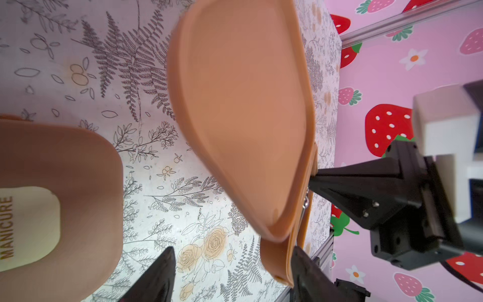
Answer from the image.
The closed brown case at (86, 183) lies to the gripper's left.
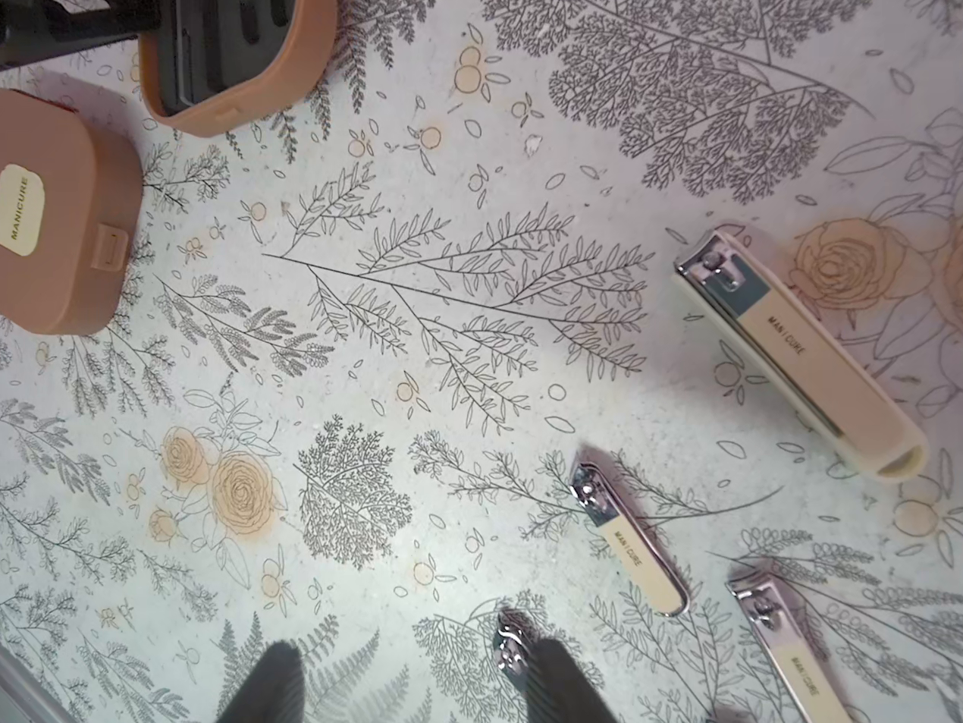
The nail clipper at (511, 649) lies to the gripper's right.
